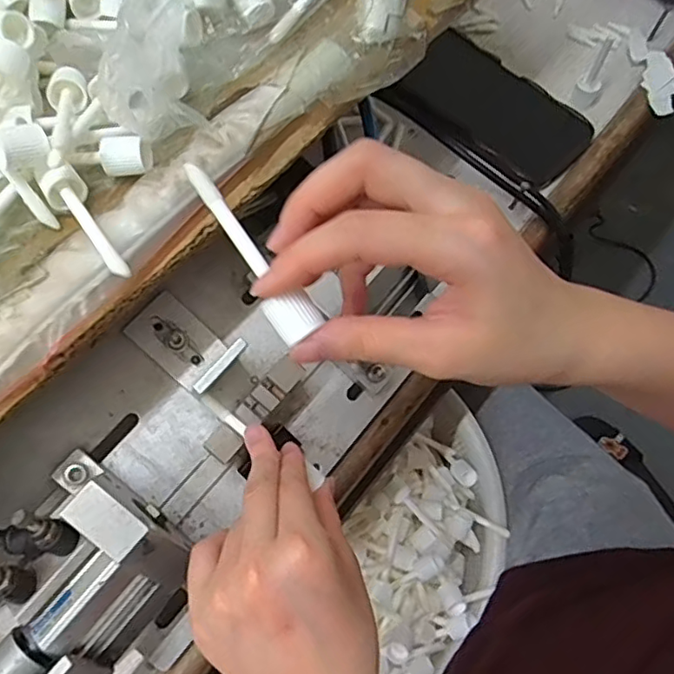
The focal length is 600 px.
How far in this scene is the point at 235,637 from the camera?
250 millimetres

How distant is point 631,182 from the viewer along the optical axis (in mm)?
1334

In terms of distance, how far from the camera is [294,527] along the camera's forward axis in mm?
259

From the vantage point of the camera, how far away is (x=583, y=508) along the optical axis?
19.70 inches

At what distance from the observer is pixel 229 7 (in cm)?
33.4

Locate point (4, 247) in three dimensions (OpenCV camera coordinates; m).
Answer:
(-0.159, -0.043, 0.285)

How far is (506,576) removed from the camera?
0.498m

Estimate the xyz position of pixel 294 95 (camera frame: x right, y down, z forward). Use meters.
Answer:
(-0.022, -0.124, 0.307)

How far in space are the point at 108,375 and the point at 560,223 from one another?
33.3 centimetres

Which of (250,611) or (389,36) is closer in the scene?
(250,611)

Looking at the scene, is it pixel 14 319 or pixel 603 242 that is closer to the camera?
pixel 14 319

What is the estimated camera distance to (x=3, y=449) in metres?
0.333

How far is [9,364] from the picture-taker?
0.254m

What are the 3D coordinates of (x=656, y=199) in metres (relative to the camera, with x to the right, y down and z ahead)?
(0.717, -0.309, 1.343)

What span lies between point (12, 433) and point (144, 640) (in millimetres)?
137

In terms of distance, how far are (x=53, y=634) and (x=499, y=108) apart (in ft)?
1.525

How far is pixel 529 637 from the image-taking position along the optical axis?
0.354 meters

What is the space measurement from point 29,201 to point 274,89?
0.132 metres

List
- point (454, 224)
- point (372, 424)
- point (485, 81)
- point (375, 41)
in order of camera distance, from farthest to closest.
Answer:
point (485, 81) > point (372, 424) > point (375, 41) > point (454, 224)

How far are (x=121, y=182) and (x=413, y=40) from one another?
0.177 metres

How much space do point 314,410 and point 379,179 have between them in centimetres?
19.5

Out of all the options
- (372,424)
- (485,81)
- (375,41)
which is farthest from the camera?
(485,81)

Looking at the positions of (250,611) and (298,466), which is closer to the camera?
(250,611)
